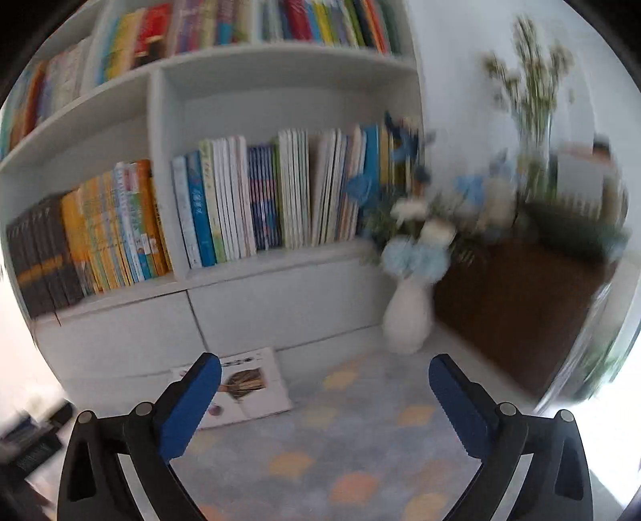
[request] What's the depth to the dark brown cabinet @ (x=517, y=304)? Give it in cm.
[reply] 33.1 centimetres
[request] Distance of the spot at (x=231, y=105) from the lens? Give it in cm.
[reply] 44.9 centimetres
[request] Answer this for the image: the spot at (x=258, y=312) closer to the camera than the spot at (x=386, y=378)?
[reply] no
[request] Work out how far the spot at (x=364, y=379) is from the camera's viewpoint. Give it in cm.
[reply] 36.7 centimetres
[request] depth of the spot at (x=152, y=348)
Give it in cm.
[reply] 40.7 centimetres
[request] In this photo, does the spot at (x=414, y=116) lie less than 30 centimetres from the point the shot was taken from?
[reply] no
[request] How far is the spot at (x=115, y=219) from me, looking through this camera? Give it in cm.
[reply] 32.8 centimetres
